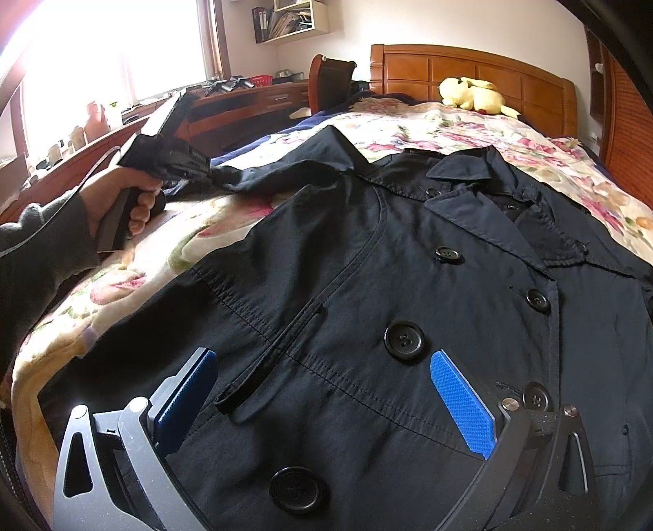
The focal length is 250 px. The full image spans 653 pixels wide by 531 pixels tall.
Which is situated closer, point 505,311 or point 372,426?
point 372,426

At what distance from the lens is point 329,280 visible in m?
0.186

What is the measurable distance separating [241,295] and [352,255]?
91mm

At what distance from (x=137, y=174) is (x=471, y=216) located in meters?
0.388

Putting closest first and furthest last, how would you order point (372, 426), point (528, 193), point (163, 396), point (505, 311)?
point (163, 396), point (372, 426), point (505, 311), point (528, 193)

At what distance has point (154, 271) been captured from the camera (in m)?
0.238

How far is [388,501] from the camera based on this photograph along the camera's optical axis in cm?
7.7

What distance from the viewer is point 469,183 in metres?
0.300

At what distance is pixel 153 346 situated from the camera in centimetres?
14.3

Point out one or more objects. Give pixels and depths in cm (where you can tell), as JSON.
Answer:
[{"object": "headboard", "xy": [469, 70]}, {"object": "coat", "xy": [408, 286], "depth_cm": 17.9}]

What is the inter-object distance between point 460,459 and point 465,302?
0.109 meters

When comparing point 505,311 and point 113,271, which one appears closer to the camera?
point 505,311

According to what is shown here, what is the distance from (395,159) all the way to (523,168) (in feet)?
1.232

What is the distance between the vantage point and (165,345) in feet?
0.479

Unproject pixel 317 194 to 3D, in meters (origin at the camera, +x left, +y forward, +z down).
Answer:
(0.008, 0.282, -0.098)

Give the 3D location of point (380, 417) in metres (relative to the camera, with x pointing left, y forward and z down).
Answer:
(-0.027, 0.110, 0.064)

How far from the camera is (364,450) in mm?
98

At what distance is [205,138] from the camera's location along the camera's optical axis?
108.2 centimetres
